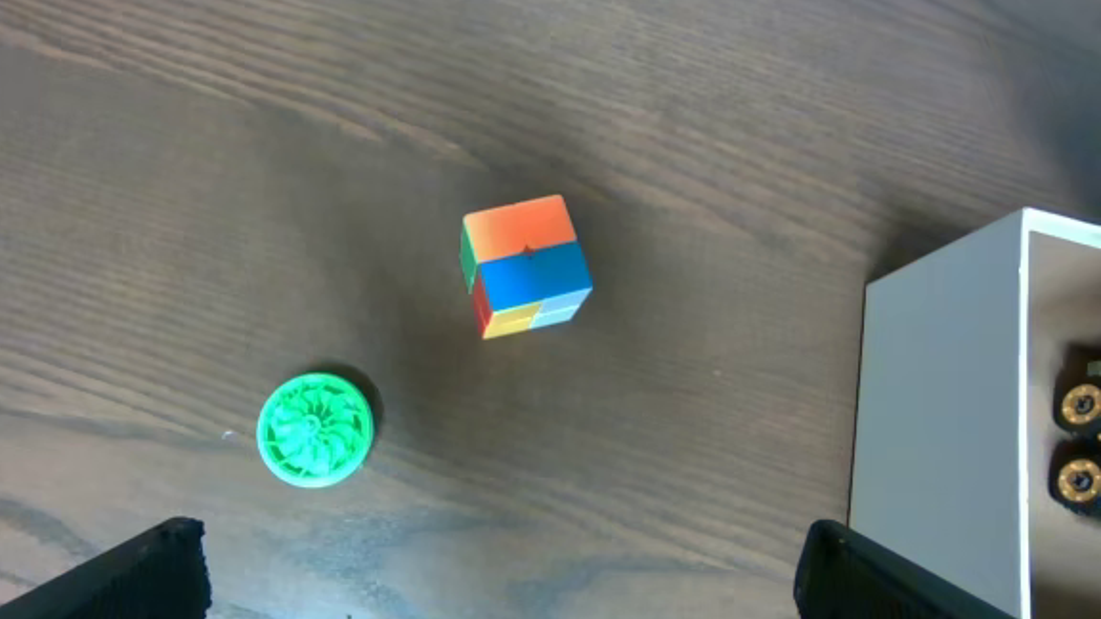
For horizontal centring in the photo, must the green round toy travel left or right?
Right

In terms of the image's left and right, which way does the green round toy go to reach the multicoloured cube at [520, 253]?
Right

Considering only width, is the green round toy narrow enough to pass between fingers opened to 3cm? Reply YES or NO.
NO

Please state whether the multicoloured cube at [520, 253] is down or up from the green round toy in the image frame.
Up

